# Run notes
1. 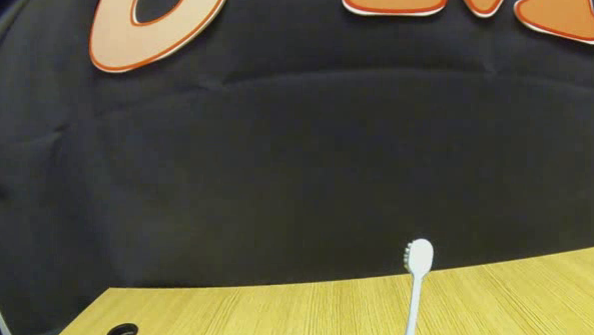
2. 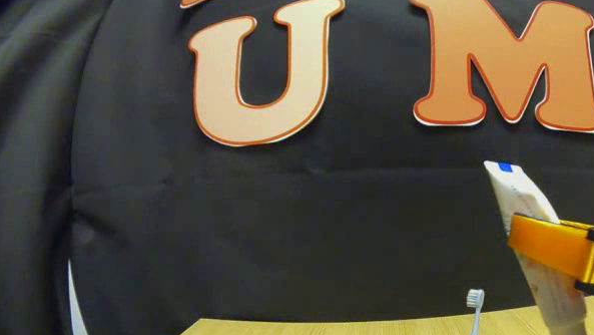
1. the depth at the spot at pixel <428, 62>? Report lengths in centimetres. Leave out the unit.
50.6
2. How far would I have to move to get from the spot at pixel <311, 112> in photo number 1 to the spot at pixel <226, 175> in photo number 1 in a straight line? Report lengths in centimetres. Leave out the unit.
14.3
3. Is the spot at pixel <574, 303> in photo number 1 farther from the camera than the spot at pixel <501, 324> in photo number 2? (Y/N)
N
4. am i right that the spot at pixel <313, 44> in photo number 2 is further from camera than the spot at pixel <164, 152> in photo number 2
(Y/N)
N
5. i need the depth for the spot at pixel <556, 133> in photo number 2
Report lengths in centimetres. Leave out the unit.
44.4
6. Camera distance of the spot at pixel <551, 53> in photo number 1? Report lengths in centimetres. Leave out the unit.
32.3
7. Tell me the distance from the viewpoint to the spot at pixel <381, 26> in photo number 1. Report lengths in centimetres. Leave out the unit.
35.7
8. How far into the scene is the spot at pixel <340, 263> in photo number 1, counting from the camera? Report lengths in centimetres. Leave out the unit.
43.9
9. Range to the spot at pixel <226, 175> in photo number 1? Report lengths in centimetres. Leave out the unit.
43.0
